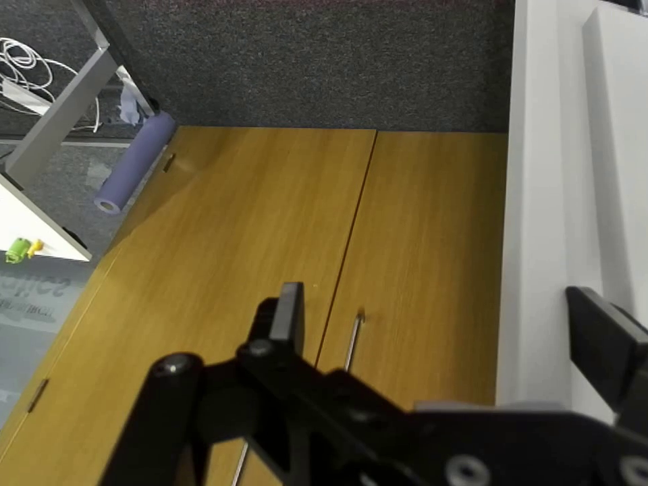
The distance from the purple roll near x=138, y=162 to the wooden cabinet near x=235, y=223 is 0.55 meters.
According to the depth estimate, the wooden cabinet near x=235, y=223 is 1.68 meters from the camera.
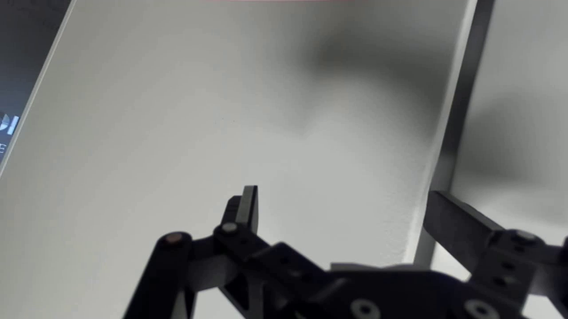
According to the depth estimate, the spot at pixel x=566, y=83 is 0.16 meters from the camera.
